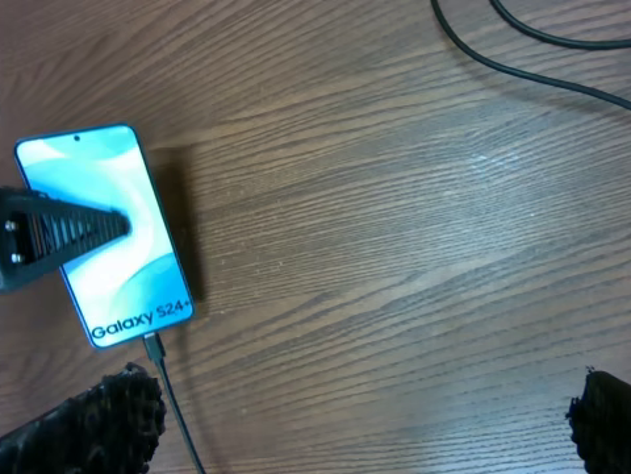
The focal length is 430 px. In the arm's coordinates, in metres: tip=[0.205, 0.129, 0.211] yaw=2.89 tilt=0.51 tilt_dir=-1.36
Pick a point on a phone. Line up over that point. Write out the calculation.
Phone: at (83, 165)
Going straight down, the gripper lands at: (452, 291)
Offset right in the image ~ -0.245 m
Offset up in the image ~ 0.088 m
Image right, in the arm's axes = (cos(yaw), sin(yaw)) = (cos(2.89), sin(2.89)) = (-0.969, 0.249)
Image up, in the arm's axes = (-sin(yaw), cos(yaw)) = (-0.249, -0.969)
Move = offset right * image right + offset up * image up = -0.245 * (-0.969, 0.249) + 0.088 * (-0.249, -0.969) = (0.215, -0.146) m
Target = tip + move = (0.205, 0.129) + (0.215, -0.146) = (0.420, -0.017) m
Distance to move = sqrt(0.215**2 + (-0.146)**2) = 0.260 m
Already lined up (within 0.02 m)? 0.260 >= 0.02, so no
